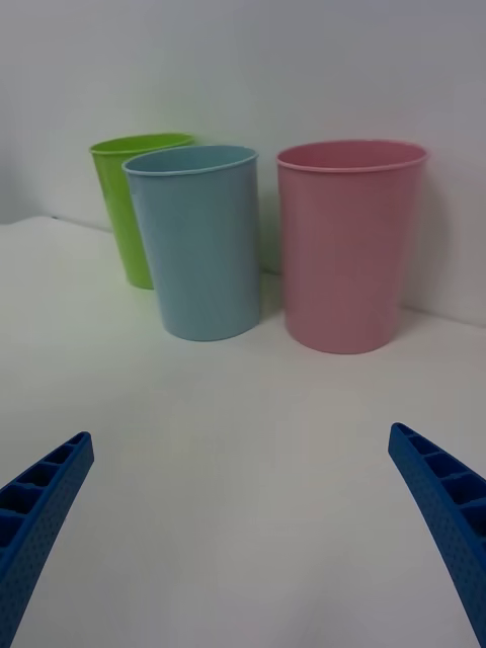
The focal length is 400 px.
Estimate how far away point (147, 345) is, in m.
0.538
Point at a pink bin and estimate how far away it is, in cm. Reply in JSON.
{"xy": [346, 226], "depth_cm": 40.0}
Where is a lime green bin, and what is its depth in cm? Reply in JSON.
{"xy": [108, 160], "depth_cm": 56.2}
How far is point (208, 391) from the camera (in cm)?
45.2
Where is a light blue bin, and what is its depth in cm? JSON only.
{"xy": [197, 226], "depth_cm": 44.5}
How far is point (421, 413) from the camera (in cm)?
39.9
